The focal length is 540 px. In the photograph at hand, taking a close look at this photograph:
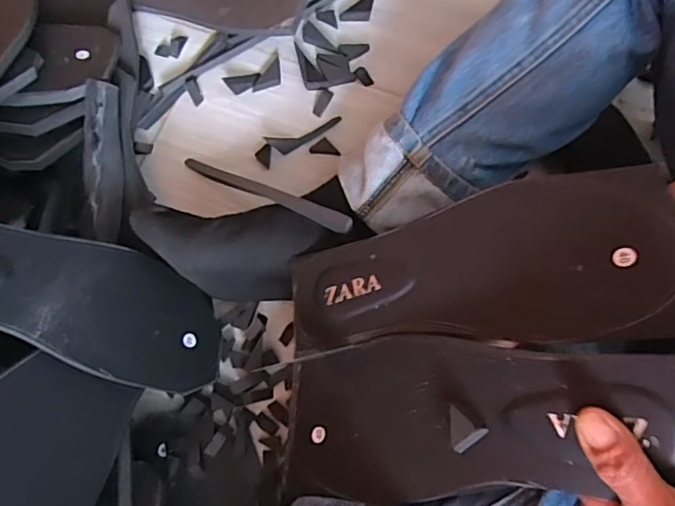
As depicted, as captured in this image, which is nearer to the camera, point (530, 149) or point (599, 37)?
point (599, 37)

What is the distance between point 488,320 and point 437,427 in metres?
0.071

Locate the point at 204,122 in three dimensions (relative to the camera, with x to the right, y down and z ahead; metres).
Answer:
(-0.129, -0.127, 0.526)

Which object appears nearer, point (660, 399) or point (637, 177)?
point (660, 399)

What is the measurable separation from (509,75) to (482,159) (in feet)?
0.211

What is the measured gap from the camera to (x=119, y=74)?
1.626 ft

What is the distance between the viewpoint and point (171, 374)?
406mm

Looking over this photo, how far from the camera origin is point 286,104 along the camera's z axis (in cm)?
52.9

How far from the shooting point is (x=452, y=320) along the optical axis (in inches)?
13.44

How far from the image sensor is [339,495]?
34.5cm

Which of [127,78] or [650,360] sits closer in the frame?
[650,360]

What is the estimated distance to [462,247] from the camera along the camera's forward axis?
35.0 centimetres

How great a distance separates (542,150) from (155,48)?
39.0 centimetres

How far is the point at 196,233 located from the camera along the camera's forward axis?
1.348ft

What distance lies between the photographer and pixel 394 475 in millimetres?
330

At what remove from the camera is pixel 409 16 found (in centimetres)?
55.3

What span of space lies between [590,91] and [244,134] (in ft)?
0.986

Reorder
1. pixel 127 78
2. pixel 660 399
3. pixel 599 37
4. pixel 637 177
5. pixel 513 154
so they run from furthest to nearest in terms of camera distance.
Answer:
pixel 127 78 → pixel 513 154 → pixel 599 37 → pixel 637 177 → pixel 660 399

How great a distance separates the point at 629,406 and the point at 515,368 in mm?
58

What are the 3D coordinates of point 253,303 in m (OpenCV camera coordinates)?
(-0.073, 0.044, 0.472)

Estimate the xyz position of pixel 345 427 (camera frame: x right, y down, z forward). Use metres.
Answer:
(0.006, 0.116, 0.361)

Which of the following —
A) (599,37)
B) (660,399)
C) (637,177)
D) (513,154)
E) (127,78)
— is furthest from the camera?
(127,78)
